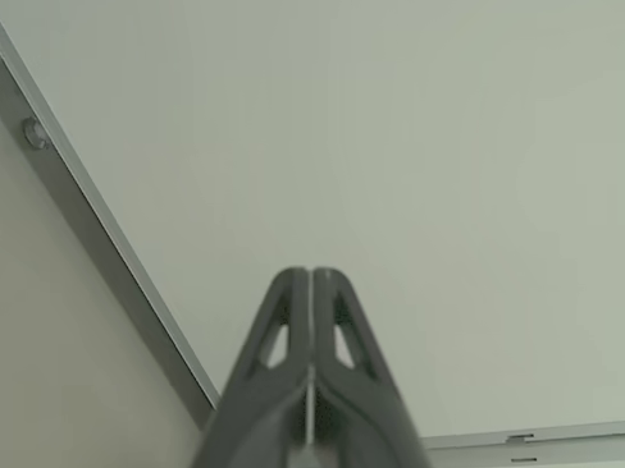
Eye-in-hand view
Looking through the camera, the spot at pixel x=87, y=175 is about 69 centimeters away.
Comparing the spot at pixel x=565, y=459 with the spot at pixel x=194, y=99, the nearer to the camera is the spot at pixel x=194, y=99.
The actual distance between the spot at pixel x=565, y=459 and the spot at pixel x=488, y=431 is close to 12 centimeters.
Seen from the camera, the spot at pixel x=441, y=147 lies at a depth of 62 centimeters.
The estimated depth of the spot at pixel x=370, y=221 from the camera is 68 centimeters.
